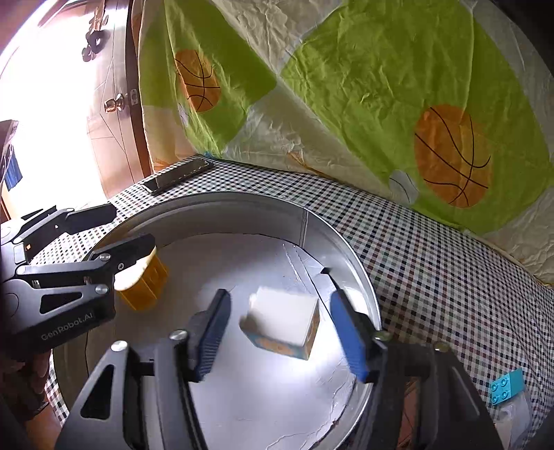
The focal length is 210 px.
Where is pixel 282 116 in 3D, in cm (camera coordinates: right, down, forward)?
(0.5, -22.4, 34.7)

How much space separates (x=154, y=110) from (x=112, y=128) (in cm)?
32.5

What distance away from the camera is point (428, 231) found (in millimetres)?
292

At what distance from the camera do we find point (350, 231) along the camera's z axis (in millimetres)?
287

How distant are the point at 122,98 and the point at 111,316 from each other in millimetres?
720

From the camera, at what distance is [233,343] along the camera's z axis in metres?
0.16

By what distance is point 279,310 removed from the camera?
0.328 feet

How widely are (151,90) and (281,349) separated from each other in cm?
64.1

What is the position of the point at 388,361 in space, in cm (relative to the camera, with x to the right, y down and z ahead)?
(3.8, 4.3, 5.8)

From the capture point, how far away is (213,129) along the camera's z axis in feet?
1.32

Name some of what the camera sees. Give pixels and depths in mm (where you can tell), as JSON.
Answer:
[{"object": "white cube", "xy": [282, 320], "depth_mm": 97}, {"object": "checkered cloth", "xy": [433, 270], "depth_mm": 232}, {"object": "small blue brick", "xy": [506, 386]}]

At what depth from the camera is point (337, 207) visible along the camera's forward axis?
33.3 cm

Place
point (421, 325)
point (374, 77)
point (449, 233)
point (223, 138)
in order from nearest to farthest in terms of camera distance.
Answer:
point (421, 325) < point (374, 77) < point (449, 233) < point (223, 138)

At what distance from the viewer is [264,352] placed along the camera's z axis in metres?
0.16

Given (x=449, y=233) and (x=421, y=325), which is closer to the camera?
(x=421, y=325)

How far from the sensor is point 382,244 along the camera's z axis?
0.882 ft

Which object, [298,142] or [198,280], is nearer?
[198,280]

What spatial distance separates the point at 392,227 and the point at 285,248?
0.18m
